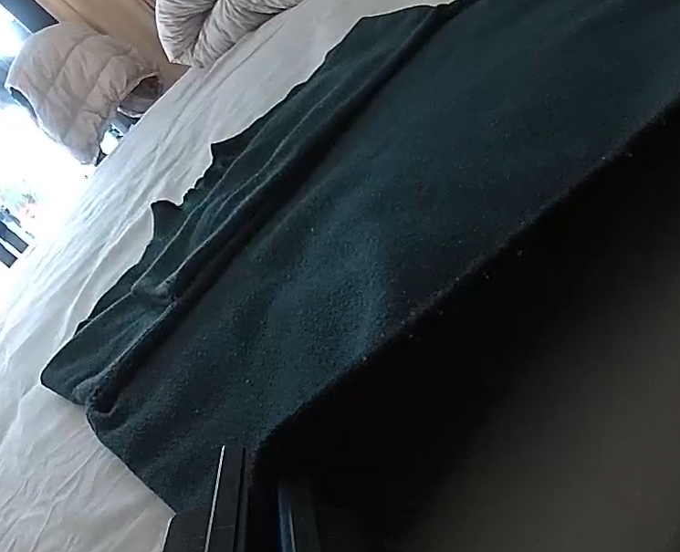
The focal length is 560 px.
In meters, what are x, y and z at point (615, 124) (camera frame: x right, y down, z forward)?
(0.127, -0.070, 0.228)

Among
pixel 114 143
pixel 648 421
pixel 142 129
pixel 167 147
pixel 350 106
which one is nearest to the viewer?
pixel 648 421

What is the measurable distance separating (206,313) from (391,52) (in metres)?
0.278

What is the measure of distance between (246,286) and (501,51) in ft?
0.752

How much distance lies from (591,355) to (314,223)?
0.669ft

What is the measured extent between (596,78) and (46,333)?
0.664 meters

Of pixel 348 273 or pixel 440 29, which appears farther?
pixel 440 29

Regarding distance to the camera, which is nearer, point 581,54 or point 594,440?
point 594,440

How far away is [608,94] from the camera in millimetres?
243

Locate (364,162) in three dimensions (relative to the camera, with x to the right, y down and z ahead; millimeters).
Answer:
(16, -72, 351)

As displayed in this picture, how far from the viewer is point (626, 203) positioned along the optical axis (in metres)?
0.192

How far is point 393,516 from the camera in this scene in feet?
0.559

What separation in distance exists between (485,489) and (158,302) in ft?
0.992

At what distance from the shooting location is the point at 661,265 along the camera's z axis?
0.546 feet

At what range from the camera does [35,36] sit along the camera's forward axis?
200.8cm

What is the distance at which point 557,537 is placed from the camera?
13.5 centimetres

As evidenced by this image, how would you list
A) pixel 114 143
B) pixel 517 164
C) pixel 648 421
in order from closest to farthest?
pixel 648 421
pixel 517 164
pixel 114 143

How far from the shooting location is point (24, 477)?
38.4 cm

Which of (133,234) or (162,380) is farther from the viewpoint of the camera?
(133,234)

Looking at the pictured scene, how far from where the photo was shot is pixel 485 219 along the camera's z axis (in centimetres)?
23.9

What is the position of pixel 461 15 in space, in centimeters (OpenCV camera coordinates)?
(11.2, -22.9, 45.0)

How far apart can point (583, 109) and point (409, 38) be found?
0.823 feet

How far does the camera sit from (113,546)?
254 millimetres
